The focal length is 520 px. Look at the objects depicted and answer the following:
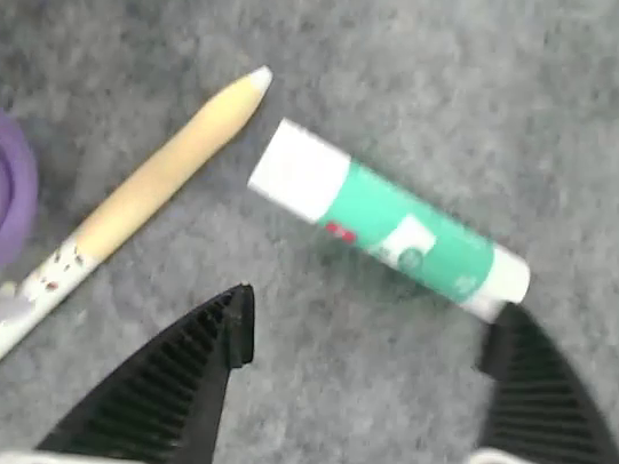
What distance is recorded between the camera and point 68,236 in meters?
0.147

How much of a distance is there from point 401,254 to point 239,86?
2.56 inches

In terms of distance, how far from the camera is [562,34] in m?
0.163

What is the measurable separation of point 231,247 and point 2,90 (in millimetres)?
78

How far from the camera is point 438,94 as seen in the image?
0.525 feet

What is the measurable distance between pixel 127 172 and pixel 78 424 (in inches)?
3.27

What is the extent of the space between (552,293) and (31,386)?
16.5 cm

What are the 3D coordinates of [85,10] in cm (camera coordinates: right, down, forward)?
(-6.3, -6.2, 14.0)

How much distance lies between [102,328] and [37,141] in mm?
58

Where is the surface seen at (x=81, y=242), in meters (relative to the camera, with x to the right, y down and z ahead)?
(-0.064, 0.003, 0.143)

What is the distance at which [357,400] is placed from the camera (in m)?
0.170

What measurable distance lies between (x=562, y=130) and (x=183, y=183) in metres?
0.119

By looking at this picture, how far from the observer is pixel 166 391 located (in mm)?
92

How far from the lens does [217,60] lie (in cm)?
14.8

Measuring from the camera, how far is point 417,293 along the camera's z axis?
0.549 ft

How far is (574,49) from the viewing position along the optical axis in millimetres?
164

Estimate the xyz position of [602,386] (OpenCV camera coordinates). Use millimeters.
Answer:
(99, 52, 183)

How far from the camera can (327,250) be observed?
0.161 meters
